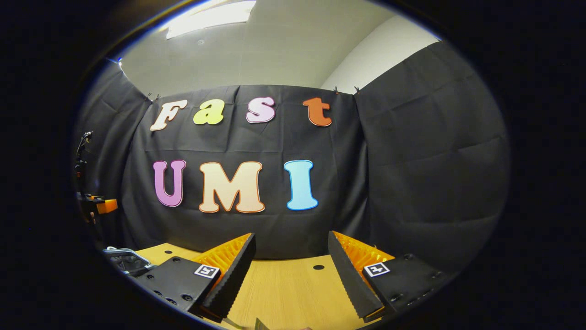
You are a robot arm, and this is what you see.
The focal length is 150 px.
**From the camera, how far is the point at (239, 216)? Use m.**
Approximately 0.678 m.

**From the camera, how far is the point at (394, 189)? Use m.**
Approximately 0.680 m.

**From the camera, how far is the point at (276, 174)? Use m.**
Approximately 0.775 m.

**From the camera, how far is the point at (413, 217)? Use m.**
Approximately 0.527 m.

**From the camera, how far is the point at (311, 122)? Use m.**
Approximately 0.908 m.

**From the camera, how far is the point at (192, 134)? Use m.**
Approximately 0.729 m.

